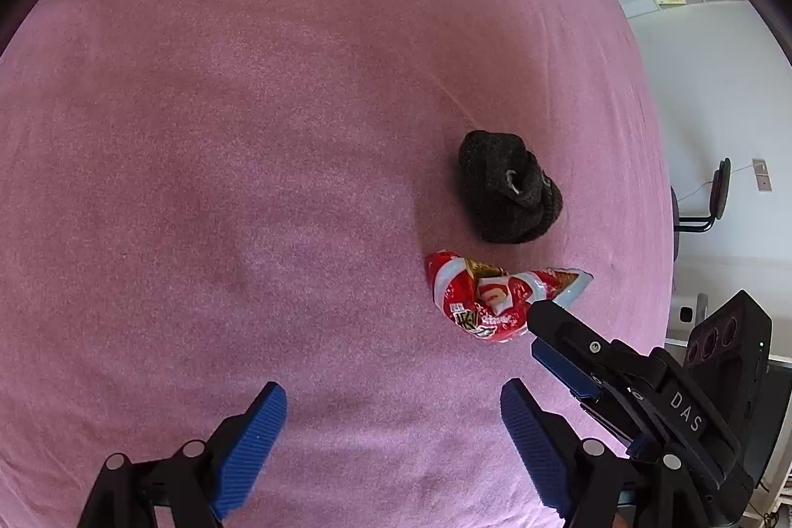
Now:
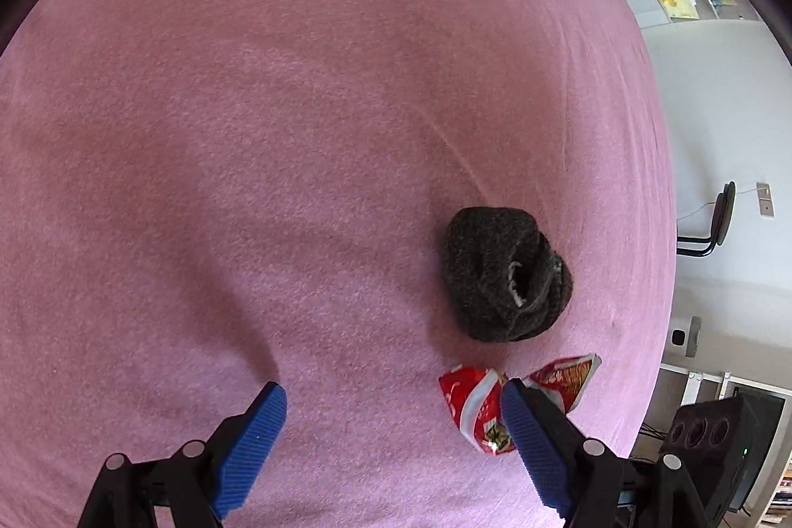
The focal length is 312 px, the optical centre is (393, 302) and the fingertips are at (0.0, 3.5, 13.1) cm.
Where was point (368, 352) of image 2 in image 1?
[403, 243]
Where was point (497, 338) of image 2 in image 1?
[504, 234]
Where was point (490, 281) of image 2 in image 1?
[492, 177]
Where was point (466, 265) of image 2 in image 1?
[474, 172]
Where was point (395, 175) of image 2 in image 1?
[416, 117]
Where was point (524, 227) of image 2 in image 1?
[513, 142]
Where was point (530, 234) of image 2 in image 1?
[519, 148]
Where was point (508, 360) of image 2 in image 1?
[515, 265]
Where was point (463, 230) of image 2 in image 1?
[469, 146]
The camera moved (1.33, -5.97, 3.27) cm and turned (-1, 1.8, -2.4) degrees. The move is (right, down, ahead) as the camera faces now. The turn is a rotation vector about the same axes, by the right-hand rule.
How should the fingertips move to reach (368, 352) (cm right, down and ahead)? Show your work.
Same point in image 1: (403, 243)
Lens distortion: small
Without the rotation = (403, 243) rotated by (1, -1.8, 2.4) degrees = (396, 238)
Parallax in y = 238 - 352 = -114 px
Pixels from centre = 238 - 302 = -64 px
Depth = (focal length × move down - pixels from centre × move ahead) / parallax = (312 × (-5.97) - (-64) × 3.27) / (-114) = (-1862.64 - (-209.28)) / (-114) = -1653.36 / (-114) = 14.5 cm
Right of the camera = (x - centre x) × depth / focal length = (368 - 393) × 14.5 / 312 = -1.2 cm
Down from the camera = (y - centre y) × depth / focal length = (352 - 302) × 14.5 / 312 = 2.3 cm
From the fingertips = (right, down, depth) - fingertips = (-1.2, 2.3, 14.5) - (0.0, 3.5, 13.1) = (-1.2, -1.2, 1.4) cm
Would the fingertips close on that exact spot? no
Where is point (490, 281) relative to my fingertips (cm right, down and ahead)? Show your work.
Same point in image 1: (492, 177)
Lens distortion: too large to triangulate
Estimated depth ≈ 12.5 cm
Right of the camera = (x - centre x) × depth / focal length = (490 - 393) × 12.5 / 312 = 3.9 cm
Down from the camera = (y - centre y) × depth / focal length = (281 - 302) × 12.5 / 312 = -0.8 cm
From the fingertips = (right, down, depth) - fingertips = (3.9, -0.8, 12.5) - (0.0, 3.5, 13.1) = (3.9, -4.3, -0.6) cm
Would the fingertips close on that exact spot? no
